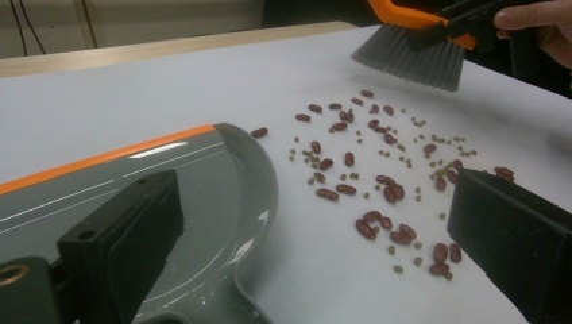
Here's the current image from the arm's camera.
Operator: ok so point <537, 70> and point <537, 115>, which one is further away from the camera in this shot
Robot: point <537, 115>
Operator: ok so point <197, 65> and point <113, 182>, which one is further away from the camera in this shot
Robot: point <197, 65>
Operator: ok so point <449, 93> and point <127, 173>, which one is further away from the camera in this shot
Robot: point <449, 93>
